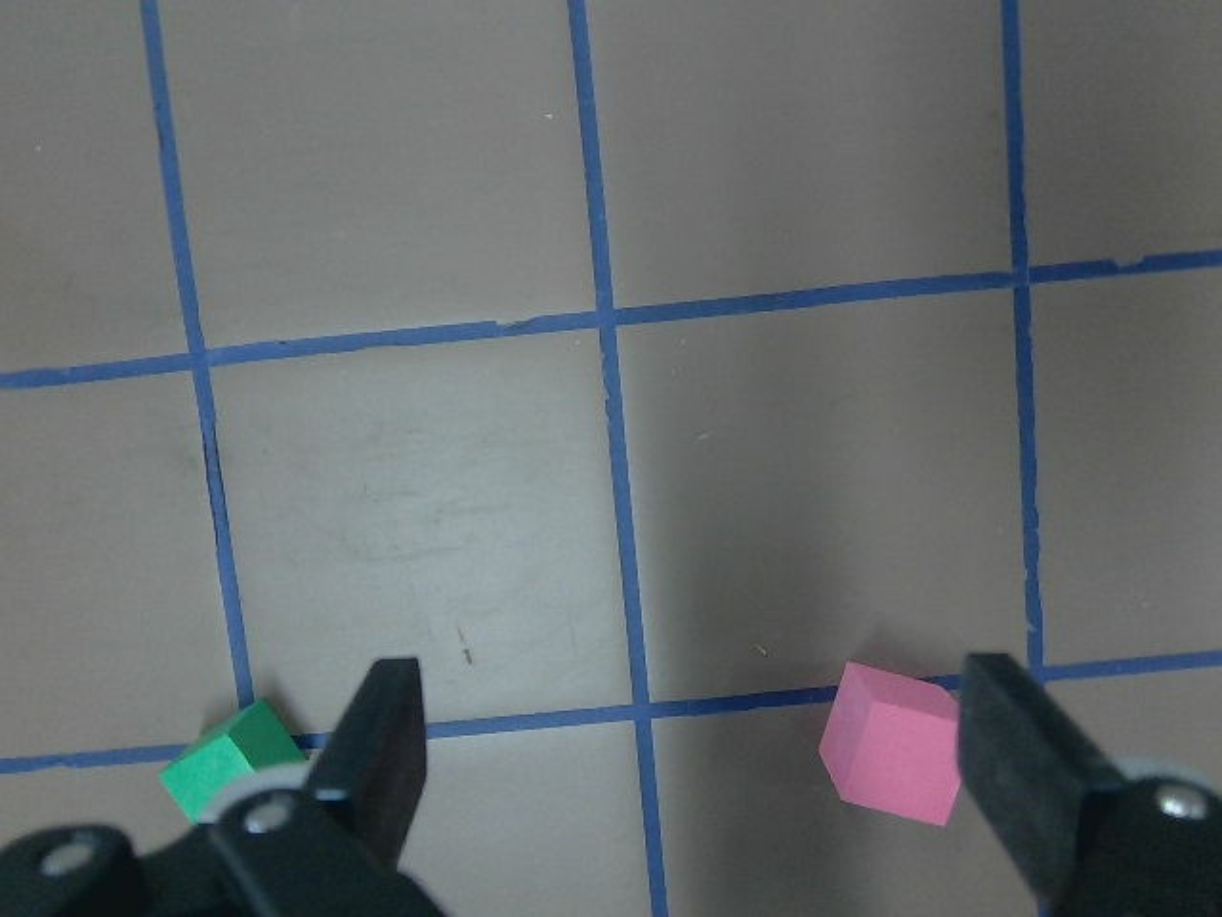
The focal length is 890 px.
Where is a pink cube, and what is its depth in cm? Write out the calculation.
Pixel: (892, 725)
Opposite edges: (878, 808), (913, 679)
Apparent span = √((913 - 878)² + (808 - 679)²) = 134 px
True span ≈ 7.4 cm
Depth = focal length × true span / apparent span = 890 × 7.4 / 134 = 49.1 cm
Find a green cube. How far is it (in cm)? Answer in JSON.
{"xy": [252, 740], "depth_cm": 50.8}
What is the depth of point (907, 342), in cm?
51.1
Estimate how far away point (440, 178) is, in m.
0.50
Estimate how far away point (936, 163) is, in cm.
50.1
